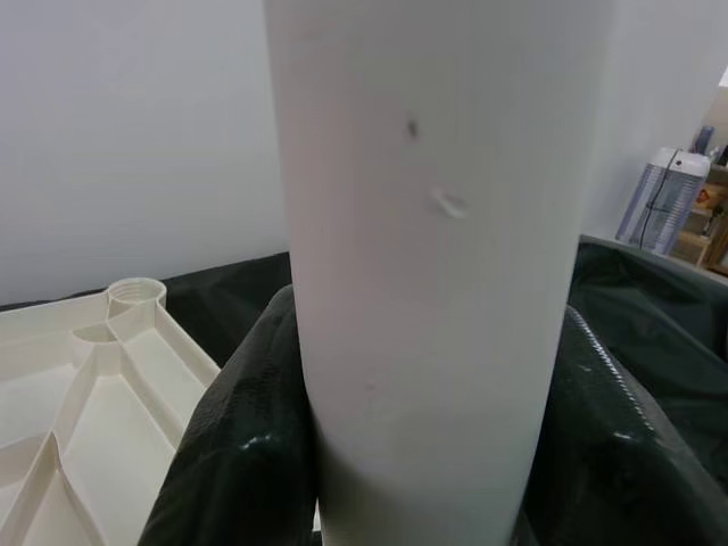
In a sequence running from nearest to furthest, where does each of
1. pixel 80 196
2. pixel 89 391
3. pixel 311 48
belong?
pixel 311 48
pixel 89 391
pixel 80 196

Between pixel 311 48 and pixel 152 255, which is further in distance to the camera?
pixel 152 255

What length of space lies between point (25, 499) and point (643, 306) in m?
0.71

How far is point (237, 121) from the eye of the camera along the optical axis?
1.874 feet

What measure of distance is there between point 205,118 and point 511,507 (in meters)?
0.57

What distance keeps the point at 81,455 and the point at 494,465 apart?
0.35 meters

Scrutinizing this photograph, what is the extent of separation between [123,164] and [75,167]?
1.83 inches

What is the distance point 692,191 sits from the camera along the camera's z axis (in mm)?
1217

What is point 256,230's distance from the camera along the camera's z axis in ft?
2.14

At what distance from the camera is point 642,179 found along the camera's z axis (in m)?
1.28

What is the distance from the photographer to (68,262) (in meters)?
0.49

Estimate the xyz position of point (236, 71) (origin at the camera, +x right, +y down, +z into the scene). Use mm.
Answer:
(-162, -239, 545)

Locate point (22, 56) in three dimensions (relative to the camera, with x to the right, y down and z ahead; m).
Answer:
(-0.311, -0.191, 0.404)

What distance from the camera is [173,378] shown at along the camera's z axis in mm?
393

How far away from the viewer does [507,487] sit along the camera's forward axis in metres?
0.06

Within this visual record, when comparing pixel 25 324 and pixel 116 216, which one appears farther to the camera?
pixel 116 216

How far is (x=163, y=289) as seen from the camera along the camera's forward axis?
496 millimetres

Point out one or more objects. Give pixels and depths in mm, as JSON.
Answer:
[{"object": "threaded corner socket", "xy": [137, 298], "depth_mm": 505}, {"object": "upright white table leg", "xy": [431, 261], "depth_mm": 58}]
